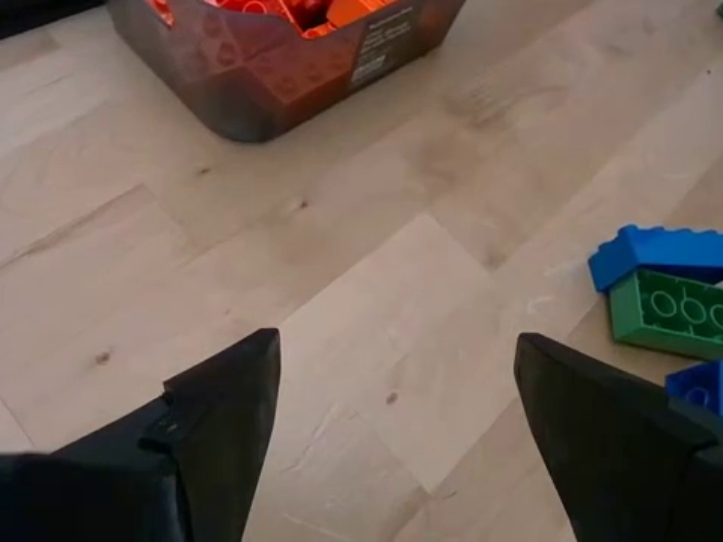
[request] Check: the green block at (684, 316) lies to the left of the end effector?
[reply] no
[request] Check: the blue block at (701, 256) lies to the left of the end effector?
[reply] no
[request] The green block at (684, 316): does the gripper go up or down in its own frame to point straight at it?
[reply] down
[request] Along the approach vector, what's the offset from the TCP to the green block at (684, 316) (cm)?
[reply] 12.0 cm
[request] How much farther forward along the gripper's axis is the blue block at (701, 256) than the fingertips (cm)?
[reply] 13.3 cm
